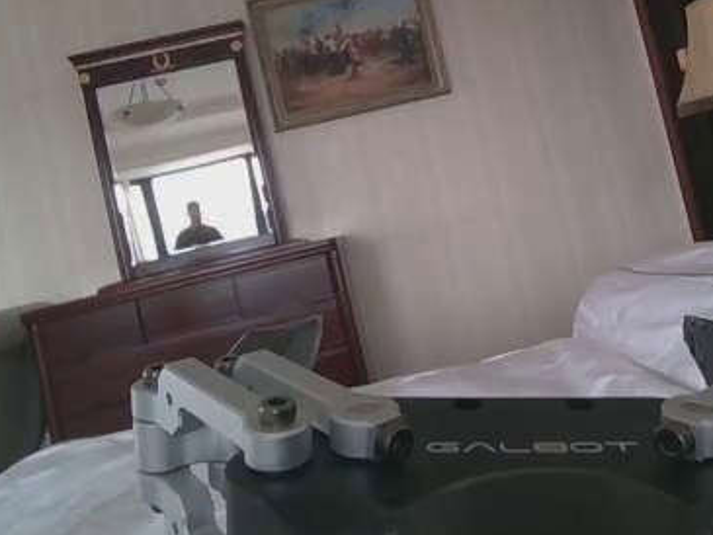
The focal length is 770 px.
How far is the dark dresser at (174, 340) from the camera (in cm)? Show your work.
Real size ~ 113.0 cm
Edge pixels: (39, 367), (350, 307)
Size in pixels = sqrt((350 - 39)**2 + (367 - 307)**2) = 317 px
Depth = focal length * real size / size in pixels = 770 * 113.0 / 317 = 274.5 cm
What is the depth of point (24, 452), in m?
2.926
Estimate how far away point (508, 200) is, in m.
3.476
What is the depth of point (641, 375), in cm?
103.6
